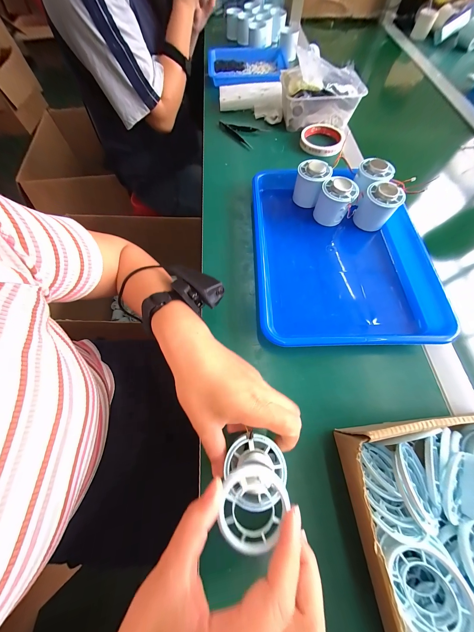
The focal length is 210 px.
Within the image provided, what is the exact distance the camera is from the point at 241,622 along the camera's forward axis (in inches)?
4.70

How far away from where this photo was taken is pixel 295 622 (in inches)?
4.98

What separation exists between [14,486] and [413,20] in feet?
4.68

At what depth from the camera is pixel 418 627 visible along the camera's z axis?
0.486 ft

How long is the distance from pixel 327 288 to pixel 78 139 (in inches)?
55.63

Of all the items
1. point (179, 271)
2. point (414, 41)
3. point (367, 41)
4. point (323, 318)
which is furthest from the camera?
point (367, 41)

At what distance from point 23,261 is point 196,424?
0.20 m

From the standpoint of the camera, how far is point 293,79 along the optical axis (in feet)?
1.40

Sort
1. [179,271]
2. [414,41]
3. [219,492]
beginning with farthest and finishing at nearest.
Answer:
1. [414,41]
2. [179,271]
3. [219,492]

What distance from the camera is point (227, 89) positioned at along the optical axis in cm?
53.1

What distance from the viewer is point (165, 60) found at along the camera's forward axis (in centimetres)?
47.9

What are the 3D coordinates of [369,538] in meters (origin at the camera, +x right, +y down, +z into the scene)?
(0.100, 0.169, 0.160)

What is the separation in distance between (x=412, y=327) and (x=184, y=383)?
1.013 feet

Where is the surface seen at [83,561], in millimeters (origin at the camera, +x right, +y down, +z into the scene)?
(-251, 401, 344)

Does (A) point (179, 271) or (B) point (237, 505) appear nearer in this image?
(B) point (237, 505)

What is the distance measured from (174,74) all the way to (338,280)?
2.102ft

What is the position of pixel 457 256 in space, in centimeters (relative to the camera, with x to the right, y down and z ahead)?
(95.1, -25.9, 90.9)

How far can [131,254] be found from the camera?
315 mm

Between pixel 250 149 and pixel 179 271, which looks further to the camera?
pixel 250 149

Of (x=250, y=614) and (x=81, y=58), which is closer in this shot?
(x=250, y=614)

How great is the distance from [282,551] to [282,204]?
1.517ft

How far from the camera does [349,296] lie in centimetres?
30.9

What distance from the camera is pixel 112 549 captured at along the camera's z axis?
0.36 metres
